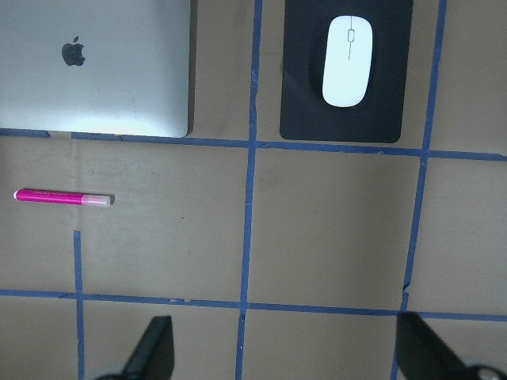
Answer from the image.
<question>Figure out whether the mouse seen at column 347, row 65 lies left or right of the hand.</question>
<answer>right</answer>
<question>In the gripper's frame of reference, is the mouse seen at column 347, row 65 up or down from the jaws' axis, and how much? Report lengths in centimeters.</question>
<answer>up 18.1</answer>
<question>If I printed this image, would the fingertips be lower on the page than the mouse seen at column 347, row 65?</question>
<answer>yes</answer>
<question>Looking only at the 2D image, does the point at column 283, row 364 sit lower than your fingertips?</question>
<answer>yes</answer>
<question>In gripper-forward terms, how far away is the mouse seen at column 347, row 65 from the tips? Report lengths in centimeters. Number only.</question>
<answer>33.0</answer>
